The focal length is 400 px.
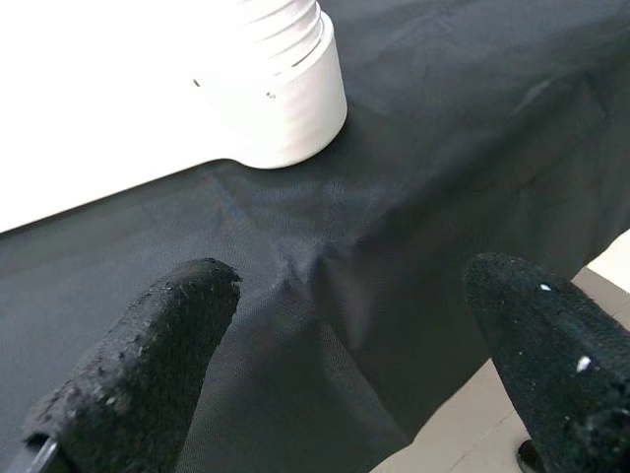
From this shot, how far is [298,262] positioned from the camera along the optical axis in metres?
0.18

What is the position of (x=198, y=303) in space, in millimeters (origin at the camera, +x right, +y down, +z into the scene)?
(-25, 14, 82)

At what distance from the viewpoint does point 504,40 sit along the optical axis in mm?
232

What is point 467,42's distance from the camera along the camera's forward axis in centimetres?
23.8

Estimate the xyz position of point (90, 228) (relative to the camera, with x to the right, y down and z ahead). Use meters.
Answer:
(-0.130, -0.005, 0.224)

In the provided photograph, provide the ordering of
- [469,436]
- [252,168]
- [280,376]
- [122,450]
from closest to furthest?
1. [122,450]
2. [280,376]
3. [252,168]
4. [469,436]

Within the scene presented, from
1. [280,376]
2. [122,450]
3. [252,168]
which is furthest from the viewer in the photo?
[252,168]

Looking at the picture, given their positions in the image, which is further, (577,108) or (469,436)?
(469,436)

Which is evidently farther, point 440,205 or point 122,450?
point 440,205

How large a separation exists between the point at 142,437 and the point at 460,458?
30.77 inches

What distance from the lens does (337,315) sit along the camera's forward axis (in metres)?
0.18

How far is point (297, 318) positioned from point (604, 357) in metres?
0.13

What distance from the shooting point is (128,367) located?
0.06 m

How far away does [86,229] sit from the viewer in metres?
0.22

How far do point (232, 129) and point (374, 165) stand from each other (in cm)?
7.3

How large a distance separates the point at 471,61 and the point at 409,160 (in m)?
0.08

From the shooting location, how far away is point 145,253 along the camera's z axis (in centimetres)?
20.4

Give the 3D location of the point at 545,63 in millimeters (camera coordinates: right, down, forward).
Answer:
(126, -96, 219)

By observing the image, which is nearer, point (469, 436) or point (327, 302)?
point (327, 302)

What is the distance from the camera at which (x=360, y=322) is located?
17.9cm

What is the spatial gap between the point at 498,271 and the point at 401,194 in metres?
0.11

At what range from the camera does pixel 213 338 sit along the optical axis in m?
0.09

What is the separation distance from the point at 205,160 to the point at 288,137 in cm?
5.9
